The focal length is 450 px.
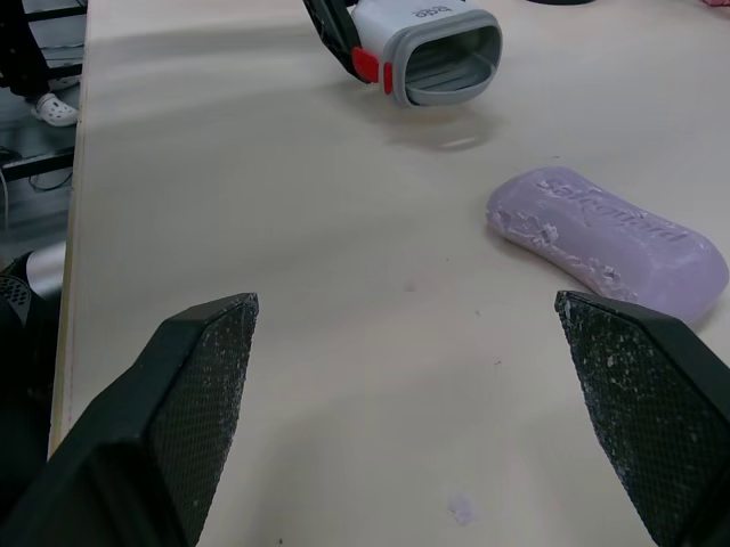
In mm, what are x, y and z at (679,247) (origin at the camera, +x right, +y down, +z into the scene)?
(109, -9, 153)

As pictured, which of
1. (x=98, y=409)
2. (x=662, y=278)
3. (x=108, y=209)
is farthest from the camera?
(x=108, y=209)

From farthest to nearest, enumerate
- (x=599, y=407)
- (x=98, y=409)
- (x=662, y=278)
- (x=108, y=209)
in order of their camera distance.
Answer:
(x=108, y=209), (x=662, y=278), (x=599, y=407), (x=98, y=409)

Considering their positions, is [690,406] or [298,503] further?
[298,503]

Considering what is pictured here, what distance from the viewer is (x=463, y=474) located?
0.123 metres

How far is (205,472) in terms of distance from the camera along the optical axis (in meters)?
0.072

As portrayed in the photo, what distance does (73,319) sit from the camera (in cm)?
16.9

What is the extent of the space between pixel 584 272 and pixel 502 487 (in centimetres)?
8.9

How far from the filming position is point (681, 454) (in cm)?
6.4

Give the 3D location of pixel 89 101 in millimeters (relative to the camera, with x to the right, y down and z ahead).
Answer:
(-188, -115, 296)

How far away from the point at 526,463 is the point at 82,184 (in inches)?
9.64

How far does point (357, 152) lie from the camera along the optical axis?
24.9cm

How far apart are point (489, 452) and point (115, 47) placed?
1.345ft

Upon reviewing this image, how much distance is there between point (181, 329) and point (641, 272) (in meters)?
0.147

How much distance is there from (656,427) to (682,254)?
4.26 inches

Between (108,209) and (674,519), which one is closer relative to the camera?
(674,519)

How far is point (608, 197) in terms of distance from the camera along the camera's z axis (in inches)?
6.92

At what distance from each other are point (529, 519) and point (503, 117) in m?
0.233

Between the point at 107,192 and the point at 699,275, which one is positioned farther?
the point at 107,192

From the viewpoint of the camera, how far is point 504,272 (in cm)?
18.3

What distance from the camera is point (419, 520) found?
11.7cm

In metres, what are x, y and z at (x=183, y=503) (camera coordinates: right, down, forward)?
(-0.027, 0.034, 0.064)

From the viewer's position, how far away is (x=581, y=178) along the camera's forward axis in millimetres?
186
